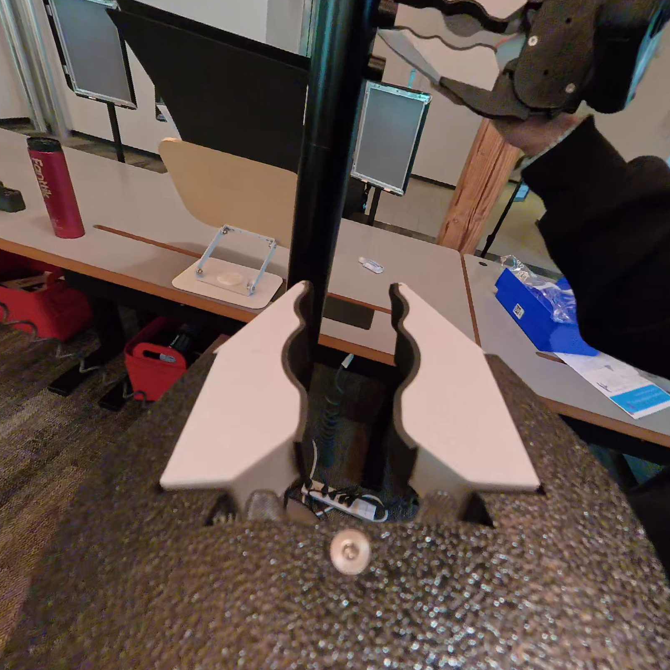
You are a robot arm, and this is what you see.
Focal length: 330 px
What is the depth value of the surface at (181, 631)?
4.5 cm
The surface at (83, 233) and the surface at (318, 125): which is further from the camera?
the surface at (83, 233)
For this image, is the surface at (283, 275) less than 50 cm away from the camera? Return a boolean.
false
Find the distance between the surface at (232, 148) and the camera.
65.4 cm
What is the distance between the camera and the surface at (441, 47)?
23.8 cm
Tell me the distance between the camera and the surface at (24, 245).
81.7 cm
